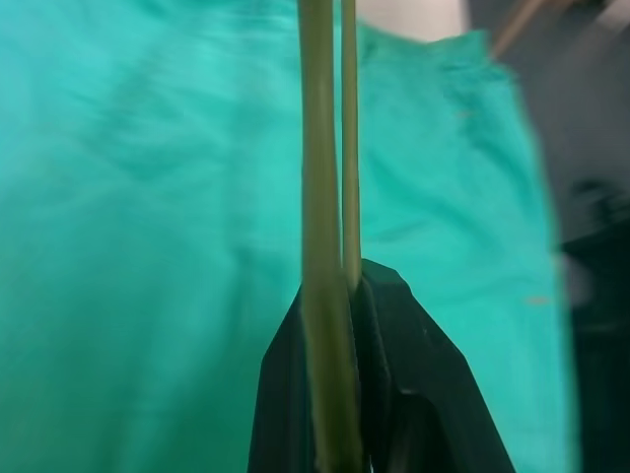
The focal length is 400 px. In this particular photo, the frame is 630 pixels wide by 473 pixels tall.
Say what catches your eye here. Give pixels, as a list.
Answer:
- wire (316, 144)

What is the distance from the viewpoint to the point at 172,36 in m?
0.205

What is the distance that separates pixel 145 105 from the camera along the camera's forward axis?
0.583 ft

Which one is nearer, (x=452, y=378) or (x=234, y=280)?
(x=452, y=378)

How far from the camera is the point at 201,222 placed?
0.159 meters

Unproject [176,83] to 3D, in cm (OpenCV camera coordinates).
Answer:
(-6.6, -7.3, 18.9)

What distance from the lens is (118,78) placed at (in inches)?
7.07

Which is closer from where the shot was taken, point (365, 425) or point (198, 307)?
point (365, 425)

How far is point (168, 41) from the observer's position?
0.662 ft

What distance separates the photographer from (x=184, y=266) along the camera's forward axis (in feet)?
0.484

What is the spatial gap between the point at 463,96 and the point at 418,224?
0.369 feet

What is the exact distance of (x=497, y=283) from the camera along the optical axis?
0.188m

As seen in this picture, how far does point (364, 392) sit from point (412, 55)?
0.247 metres

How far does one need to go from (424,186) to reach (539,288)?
75 mm

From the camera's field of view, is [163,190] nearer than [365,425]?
No

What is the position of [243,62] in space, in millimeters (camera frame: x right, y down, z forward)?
(-38, -92, 212)

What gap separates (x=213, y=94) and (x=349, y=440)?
17.3 cm

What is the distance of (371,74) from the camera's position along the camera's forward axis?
0.233 metres
